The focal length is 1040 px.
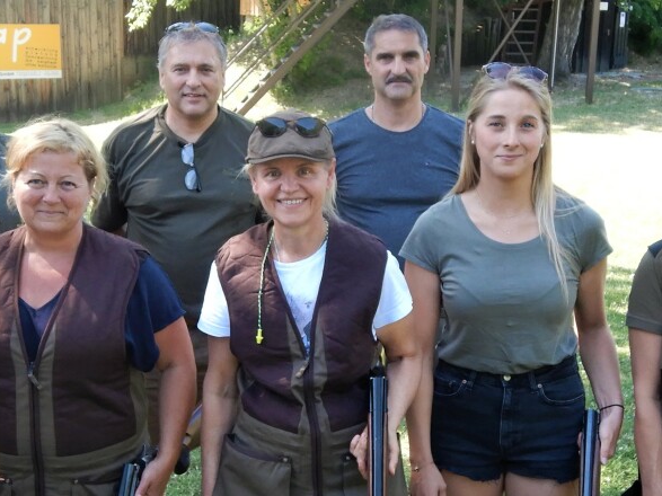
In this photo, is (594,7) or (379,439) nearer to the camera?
(379,439)

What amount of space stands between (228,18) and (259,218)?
2194 cm

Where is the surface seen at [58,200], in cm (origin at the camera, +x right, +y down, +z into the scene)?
(-80, -14, 304)

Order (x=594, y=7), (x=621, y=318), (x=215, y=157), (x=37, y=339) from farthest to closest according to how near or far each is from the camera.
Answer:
(x=594, y=7), (x=621, y=318), (x=215, y=157), (x=37, y=339)

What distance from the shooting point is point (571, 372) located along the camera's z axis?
344cm

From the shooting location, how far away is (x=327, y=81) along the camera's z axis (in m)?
22.9

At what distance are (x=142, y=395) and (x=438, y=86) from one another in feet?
69.9

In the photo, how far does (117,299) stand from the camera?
3.00 metres

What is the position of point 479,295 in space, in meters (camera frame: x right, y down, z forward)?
(0.46, 0.15, 3.26)

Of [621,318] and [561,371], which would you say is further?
[621,318]

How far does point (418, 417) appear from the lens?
3.31 metres

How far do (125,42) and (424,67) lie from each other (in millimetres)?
19784

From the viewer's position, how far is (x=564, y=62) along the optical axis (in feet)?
82.9

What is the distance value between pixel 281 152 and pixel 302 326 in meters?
0.52

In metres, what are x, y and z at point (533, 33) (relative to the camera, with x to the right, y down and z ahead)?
(5.05, -5.35, 26.11)

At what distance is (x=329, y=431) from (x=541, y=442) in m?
0.73

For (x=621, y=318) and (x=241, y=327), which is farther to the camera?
(x=621, y=318)

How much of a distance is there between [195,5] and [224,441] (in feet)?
73.0

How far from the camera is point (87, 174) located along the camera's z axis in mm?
3177

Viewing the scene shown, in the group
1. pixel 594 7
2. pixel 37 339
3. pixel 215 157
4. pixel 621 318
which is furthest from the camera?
pixel 594 7

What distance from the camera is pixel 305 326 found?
3.12m

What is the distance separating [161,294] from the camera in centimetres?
312

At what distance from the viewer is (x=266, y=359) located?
123 inches
